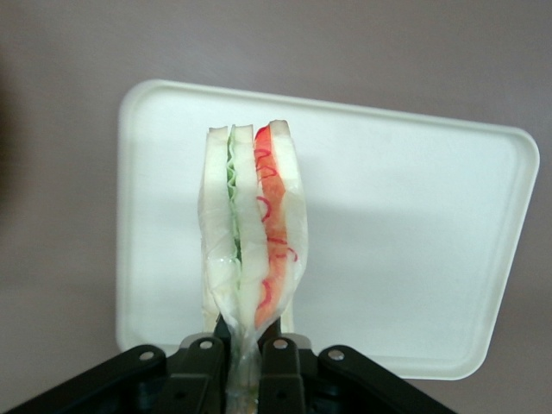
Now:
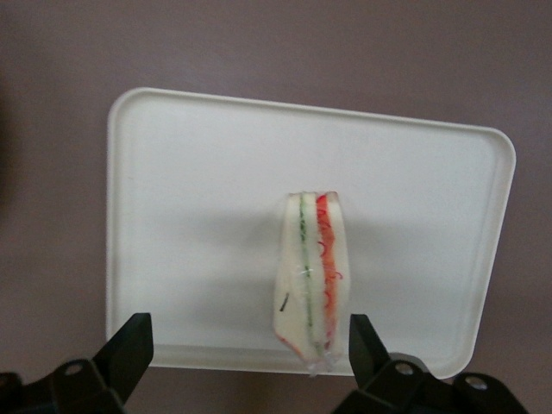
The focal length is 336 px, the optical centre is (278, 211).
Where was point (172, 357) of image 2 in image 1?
hidden
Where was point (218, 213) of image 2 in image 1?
hidden
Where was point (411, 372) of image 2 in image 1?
on the gripper
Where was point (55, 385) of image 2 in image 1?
on the gripper
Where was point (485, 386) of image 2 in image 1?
on the gripper
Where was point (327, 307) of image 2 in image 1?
moved
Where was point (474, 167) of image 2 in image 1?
[496, 168]
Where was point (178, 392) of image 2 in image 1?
hidden
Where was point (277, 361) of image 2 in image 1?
hidden
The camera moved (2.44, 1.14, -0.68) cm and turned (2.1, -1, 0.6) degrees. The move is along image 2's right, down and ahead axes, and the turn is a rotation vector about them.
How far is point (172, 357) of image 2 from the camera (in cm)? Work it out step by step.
Same point in image 1: hidden, so can't triangulate
Estimated depth ≈ 34.0 cm
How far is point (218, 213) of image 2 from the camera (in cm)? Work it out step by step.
Same point in image 1: hidden, so can't triangulate
Estimated depth ≈ 31.9 cm
